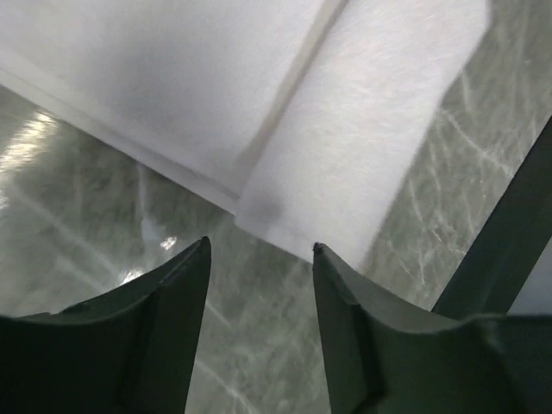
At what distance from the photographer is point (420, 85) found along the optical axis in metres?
0.185

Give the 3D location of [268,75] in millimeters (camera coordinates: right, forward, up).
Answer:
(-3, 191, 76)

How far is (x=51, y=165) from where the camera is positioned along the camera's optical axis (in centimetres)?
15.5

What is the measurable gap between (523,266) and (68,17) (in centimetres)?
45.3

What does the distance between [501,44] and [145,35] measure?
0.919 ft

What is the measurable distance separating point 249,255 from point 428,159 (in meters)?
0.164

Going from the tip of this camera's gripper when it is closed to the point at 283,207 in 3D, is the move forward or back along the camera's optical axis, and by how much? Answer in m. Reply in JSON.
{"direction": "forward", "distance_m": 0.025}

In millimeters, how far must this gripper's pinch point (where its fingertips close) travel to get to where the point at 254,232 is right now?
25

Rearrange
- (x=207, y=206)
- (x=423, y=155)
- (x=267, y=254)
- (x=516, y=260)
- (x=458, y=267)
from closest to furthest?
(x=207, y=206) → (x=267, y=254) → (x=423, y=155) → (x=458, y=267) → (x=516, y=260)

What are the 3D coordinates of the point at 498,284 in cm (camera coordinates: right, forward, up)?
(23.7, 35.4, -8.0)

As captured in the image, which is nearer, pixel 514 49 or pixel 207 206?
pixel 207 206

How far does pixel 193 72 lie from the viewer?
17.4cm

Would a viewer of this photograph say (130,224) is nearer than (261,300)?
Yes

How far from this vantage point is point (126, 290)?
0.293 feet

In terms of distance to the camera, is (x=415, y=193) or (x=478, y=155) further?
(x=478, y=155)

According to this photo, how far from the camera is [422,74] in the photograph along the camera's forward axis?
185mm

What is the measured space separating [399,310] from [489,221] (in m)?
0.309

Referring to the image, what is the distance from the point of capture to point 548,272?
404mm

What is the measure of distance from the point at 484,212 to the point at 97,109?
33.2cm

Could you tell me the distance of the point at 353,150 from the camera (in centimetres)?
18.2

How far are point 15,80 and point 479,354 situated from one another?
18.4cm

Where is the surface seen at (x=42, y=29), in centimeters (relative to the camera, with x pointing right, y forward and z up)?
(-9.9, 14.2, 7.7)

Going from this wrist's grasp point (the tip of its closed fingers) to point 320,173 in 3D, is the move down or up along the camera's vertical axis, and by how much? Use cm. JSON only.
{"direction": "up", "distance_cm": 3.6}

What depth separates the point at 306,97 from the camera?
176 millimetres

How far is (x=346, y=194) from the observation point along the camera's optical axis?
185 mm

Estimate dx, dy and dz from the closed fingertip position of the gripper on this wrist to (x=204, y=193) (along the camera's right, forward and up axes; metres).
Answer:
(-0.033, 0.040, 0.026)

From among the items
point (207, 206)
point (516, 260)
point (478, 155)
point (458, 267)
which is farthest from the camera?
point (516, 260)
